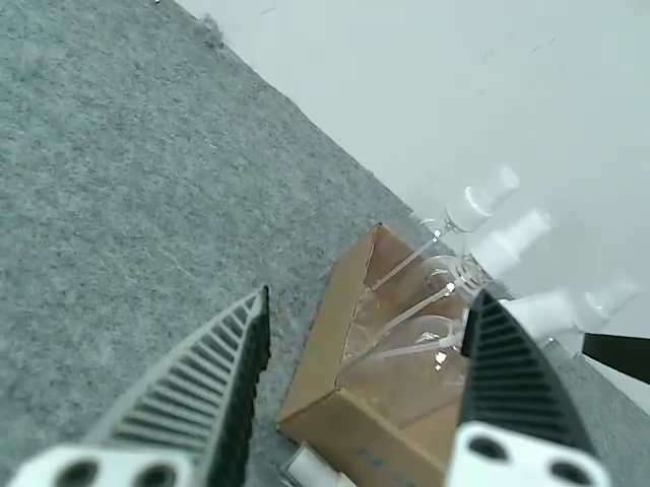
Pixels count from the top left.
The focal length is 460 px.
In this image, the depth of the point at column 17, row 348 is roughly 184 millimetres.
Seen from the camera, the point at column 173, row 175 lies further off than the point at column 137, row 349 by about 85 millimetres.
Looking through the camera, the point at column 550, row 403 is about 85 millimetres away.
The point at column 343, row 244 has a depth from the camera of 373 millimetres.
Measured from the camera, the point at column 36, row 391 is 179 millimetres away.
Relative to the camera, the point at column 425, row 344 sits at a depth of 209 millimetres.
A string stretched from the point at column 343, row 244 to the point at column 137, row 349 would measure 196 millimetres.
